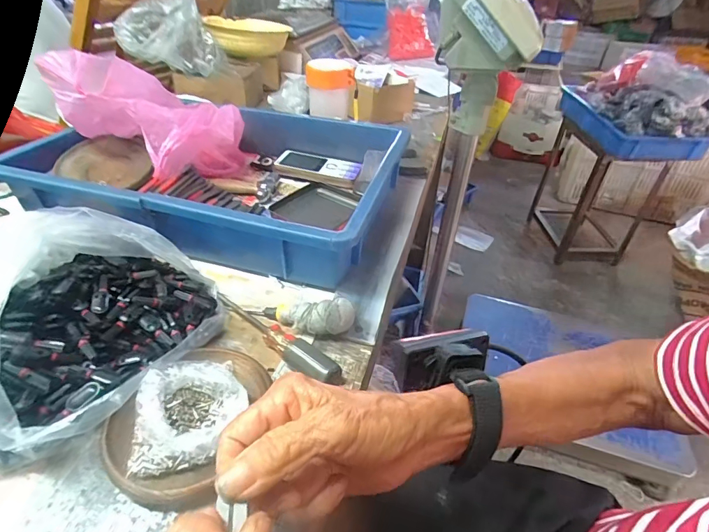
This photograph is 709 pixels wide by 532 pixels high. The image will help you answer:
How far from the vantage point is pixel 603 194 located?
1.674m

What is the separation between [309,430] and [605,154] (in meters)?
1.325

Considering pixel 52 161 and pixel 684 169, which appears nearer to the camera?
pixel 52 161

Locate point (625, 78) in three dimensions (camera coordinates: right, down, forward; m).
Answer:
(0.770, -0.532, 1.183)

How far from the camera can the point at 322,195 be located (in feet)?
1.837

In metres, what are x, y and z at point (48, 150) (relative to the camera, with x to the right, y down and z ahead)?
(-0.368, -0.138, 0.500)

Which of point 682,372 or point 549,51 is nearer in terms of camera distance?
point 682,372

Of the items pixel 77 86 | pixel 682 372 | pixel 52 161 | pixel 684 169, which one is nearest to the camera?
pixel 682 372

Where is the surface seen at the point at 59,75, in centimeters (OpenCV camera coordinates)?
(-31.2, -20.1, 43.9)

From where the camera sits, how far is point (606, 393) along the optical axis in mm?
284

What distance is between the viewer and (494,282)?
57.51 inches

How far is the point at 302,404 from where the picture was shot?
0.219 m

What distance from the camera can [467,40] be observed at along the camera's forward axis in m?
0.602

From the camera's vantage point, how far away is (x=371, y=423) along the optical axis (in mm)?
208

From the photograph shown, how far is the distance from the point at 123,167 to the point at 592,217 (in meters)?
1.736

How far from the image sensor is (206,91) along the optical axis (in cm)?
80.4

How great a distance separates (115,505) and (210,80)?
74.0cm

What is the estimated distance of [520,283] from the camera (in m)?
1.455

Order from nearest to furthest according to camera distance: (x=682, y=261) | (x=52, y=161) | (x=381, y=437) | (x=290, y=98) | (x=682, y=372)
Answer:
1. (x=381, y=437)
2. (x=682, y=372)
3. (x=52, y=161)
4. (x=290, y=98)
5. (x=682, y=261)

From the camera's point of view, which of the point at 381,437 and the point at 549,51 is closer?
the point at 381,437

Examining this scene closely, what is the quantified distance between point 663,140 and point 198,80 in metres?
1.163

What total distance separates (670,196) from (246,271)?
1847 mm

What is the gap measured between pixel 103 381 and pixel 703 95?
1.387 m
